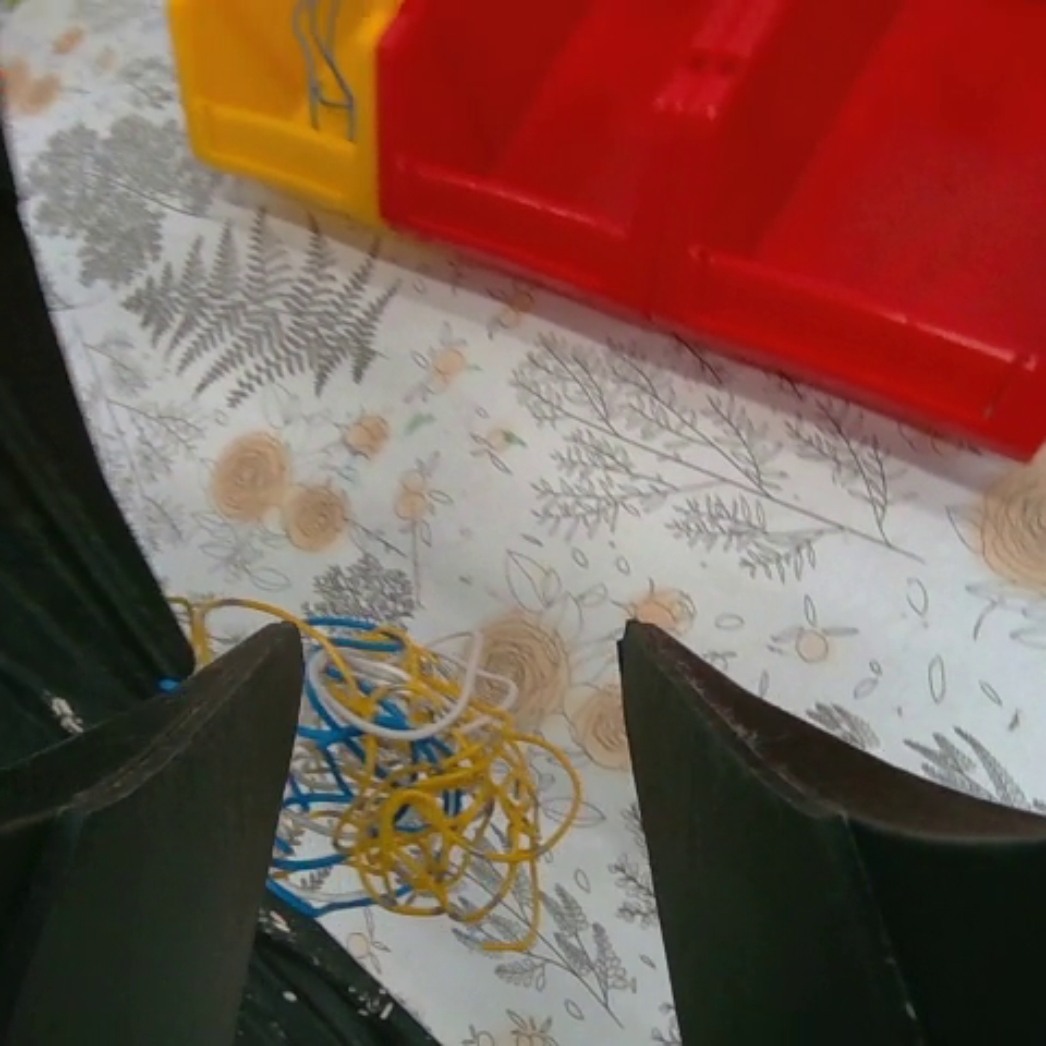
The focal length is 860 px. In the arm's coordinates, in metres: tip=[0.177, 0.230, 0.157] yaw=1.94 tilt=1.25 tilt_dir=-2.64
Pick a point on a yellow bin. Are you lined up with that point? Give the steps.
Yellow bin: pixel (260, 120)
Where the gripper would land if it went straight down: (636, 734)
Gap right in the picture ~ -0.130 m
Gap up in the picture ~ 0.253 m
Picture right, in the arm's axes = (cos(yaw), sin(yaw)) = (cos(1.94), sin(1.94)) = (-0.361, 0.933)
Picture up, in the arm's axes = (-sin(yaw), cos(yaw)) = (-0.933, -0.361)
Move = gap right * picture right + gap up * picture up = -0.130 * (-0.361, 0.933) + 0.253 * (-0.933, -0.361) = (-0.189, -0.213) m
New position = tip + move = (0.177, 0.230) + (-0.189, -0.213) = (-0.012, 0.017) m
Distance to move = sqrt((-0.189)**2 + (-0.213)**2) = 0.285 m
Lined up (within 0.02 m)? 0.285 >= 0.02, so no
